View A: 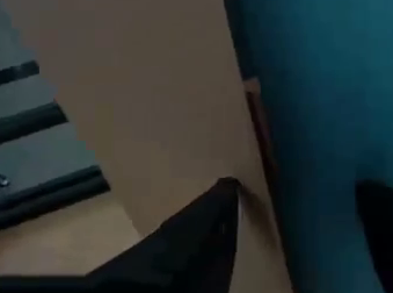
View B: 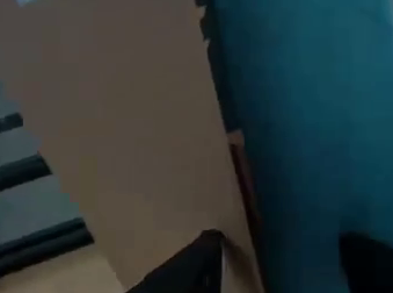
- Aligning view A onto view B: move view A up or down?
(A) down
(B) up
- A
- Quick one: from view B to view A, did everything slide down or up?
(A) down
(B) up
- B
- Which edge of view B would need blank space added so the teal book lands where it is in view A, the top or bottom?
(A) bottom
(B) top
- A
